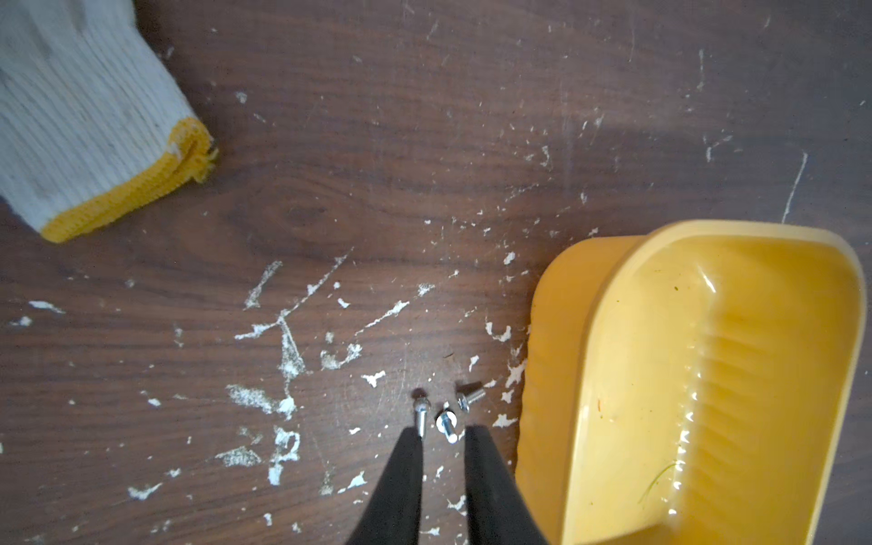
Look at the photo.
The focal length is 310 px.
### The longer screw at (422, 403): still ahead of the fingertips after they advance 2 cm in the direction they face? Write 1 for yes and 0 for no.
1

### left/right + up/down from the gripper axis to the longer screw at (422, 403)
0.9 cm to the left, 5.0 cm down

